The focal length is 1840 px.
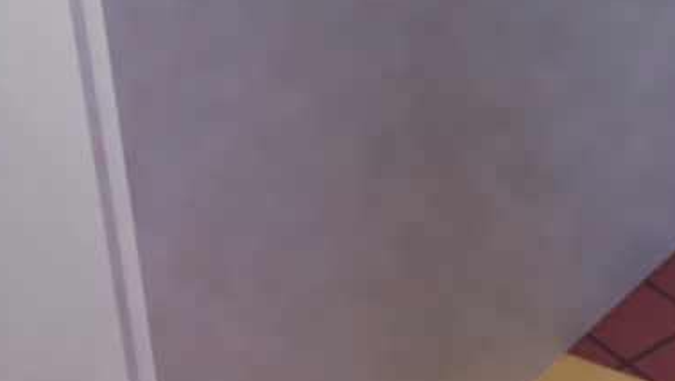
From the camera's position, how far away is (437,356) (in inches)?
22.06

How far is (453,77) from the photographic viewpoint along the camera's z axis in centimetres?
51.2

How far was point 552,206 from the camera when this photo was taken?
1.918 ft

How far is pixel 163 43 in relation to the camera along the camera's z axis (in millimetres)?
412

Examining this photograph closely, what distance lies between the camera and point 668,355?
627 mm

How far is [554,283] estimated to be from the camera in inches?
23.80
